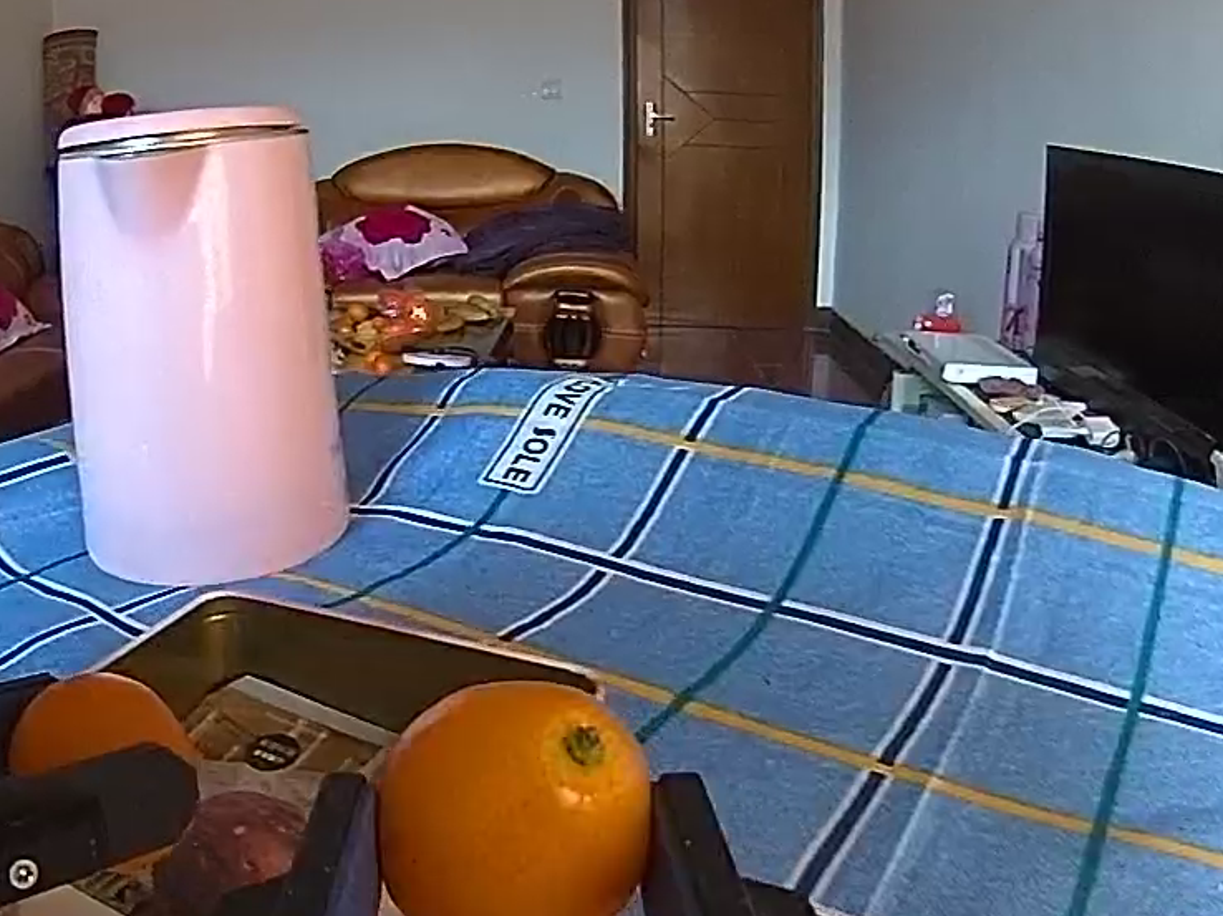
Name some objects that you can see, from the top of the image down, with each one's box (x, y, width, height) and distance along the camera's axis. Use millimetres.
1. pink kettle: [56, 108, 292, 477], 442 mm
2. brown leather sofa: [317, 142, 333, 229], 3325 mm
3. pink floral pillow: [318, 204, 149, 79], 3466 mm

